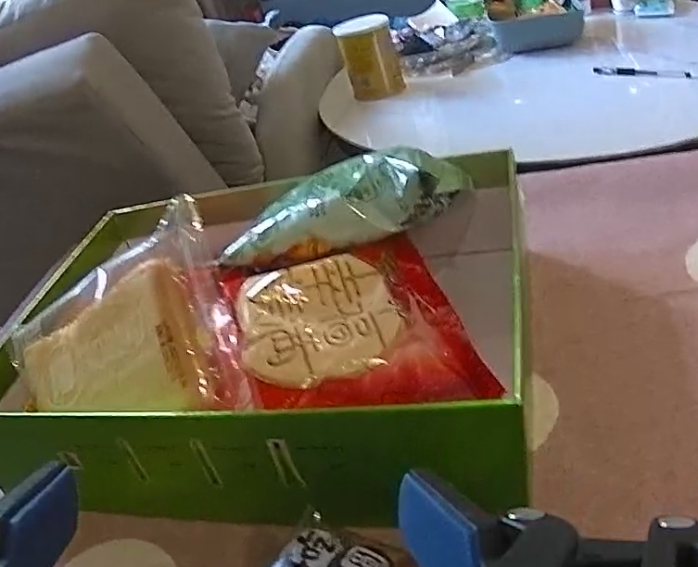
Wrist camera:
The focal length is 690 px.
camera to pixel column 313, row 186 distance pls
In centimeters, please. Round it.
I'd say 37 centimeters.
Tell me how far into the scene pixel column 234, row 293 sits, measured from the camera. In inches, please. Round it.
That's 14 inches.
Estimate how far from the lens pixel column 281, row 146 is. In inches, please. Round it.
Maybe 36 inches.
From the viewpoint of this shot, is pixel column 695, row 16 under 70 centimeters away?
No.
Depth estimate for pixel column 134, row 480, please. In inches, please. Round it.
12 inches or so.
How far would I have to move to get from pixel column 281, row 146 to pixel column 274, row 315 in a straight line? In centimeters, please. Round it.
About 65 centimeters, straight-line.
